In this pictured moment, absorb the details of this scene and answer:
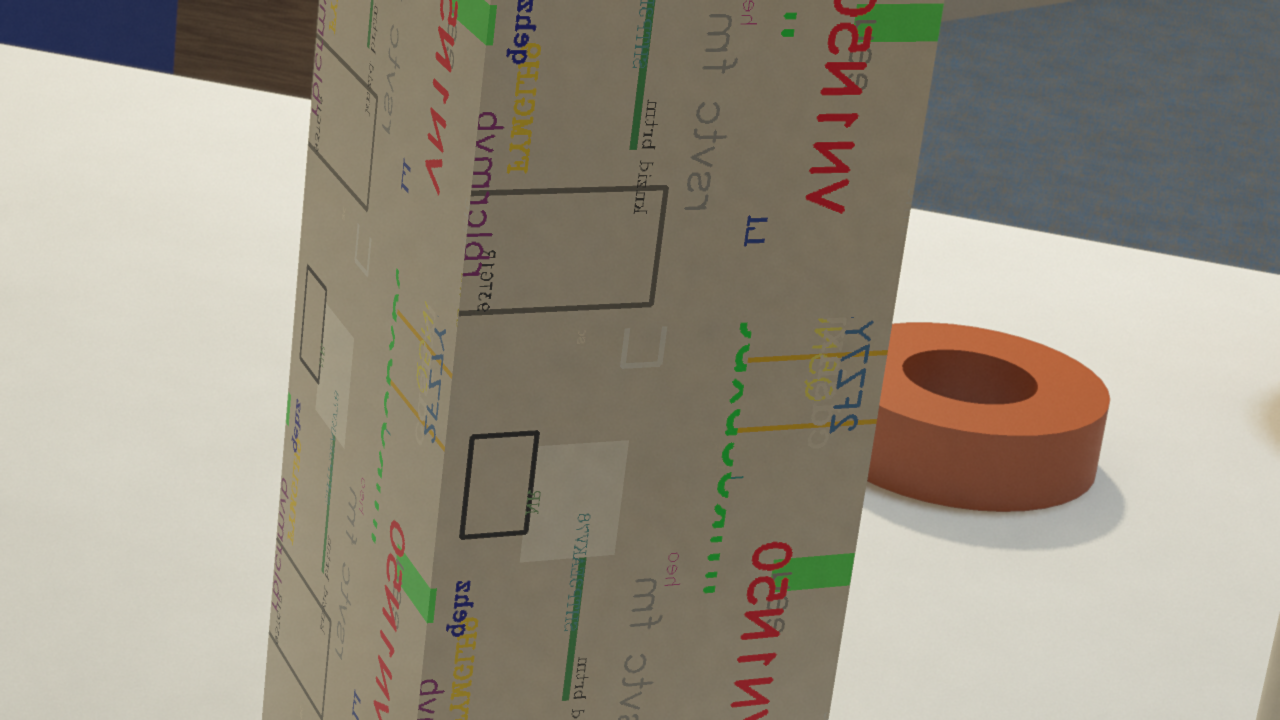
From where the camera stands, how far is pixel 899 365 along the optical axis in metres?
0.713

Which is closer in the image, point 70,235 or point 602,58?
point 602,58

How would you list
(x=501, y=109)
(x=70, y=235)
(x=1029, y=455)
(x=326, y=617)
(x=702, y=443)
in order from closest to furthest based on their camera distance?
1. (x=501, y=109)
2. (x=702, y=443)
3. (x=326, y=617)
4. (x=1029, y=455)
5. (x=70, y=235)

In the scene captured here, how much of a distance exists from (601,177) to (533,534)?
5.7cm

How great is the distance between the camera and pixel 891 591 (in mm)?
646

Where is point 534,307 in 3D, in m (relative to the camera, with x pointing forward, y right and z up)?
(0.443, -0.015, 0.008)

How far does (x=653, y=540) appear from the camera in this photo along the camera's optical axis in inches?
18.42

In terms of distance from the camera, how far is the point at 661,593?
47.3cm

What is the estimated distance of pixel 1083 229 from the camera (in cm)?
371.7

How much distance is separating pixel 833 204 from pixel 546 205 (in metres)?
0.046

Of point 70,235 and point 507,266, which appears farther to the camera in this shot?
point 70,235

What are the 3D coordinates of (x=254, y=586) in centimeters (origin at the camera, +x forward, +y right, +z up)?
(61.4, -7.8, -4.6)

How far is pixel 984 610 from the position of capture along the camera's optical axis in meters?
0.643

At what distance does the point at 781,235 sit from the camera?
45.5 centimetres

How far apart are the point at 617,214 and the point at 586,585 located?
61mm

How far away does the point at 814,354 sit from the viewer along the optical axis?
18.34 inches

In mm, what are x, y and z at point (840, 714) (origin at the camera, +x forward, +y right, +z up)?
(593, 39, -69)

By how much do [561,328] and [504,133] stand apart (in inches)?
1.29

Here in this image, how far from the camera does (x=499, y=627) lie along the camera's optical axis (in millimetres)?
463

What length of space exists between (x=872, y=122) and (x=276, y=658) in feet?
0.499

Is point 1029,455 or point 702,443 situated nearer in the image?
point 702,443

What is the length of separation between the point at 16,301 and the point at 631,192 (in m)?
0.329

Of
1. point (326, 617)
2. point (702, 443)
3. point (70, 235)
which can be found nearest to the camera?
point (702, 443)
